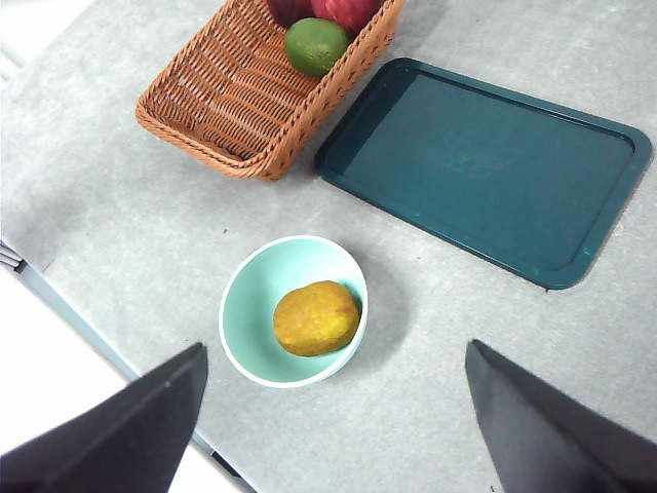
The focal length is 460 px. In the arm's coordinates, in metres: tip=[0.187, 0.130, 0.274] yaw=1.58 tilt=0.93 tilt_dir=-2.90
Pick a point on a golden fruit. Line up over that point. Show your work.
Golden fruit: pixel (316, 317)
Where the gripper would land: (439, 455)
Error right in the picture ≈ -0.077 m
Error up in the picture ≈ 0.092 m
Picture right, in the arm's axes = (cos(yaw), sin(yaw)) = (cos(1.58), sin(1.58)) = (-0.009, 1.000)
Picture up, in the arm's axes = (-sin(yaw), cos(yaw)) = (-1.000, -0.009)
Move = error right * picture right + error up * picture up = -0.077 * (-0.009, 1.000) + 0.092 * (-1.000, -0.009) = (-0.091, -0.078) m
Goal = tip + move = (0.187, 0.130) + (-0.091, -0.078) = (0.096, 0.052) m
Length of the move = sqrt((-0.091)^2 + (-0.078)^2) = 0.120 m
Lined up to begin with (within 0.02 m)? 0.120 >= 0.02, so no
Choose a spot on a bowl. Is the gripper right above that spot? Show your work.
Bowl: pixel (246, 308)
Where the gripper would land: (439, 455)
Error right in the picture ≈ -0.141 m
Error up in the picture ≈ 0.109 m
Picture right, in the arm's axes = (cos(yaw), sin(yaw)) = (cos(1.58), sin(1.58)) = (-0.009, 1.000)
Picture up, in the arm's axes = (-sin(yaw), cos(yaw)) = (-1.000, -0.009)
Move = error right * picture right + error up * picture up = -0.141 * (-0.009, 1.000) + 0.109 * (-1.000, -0.009) = (-0.108, -0.142) m
Goal = tip + move = (0.187, 0.130) + (-0.108, -0.142) = (0.079, -0.012) m
Length of the move = sqrt((-0.108)^2 + (-0.142)^2) = 0.178 m
Lined up (within 0.02 m)? 0.178 >= 0.02, so no
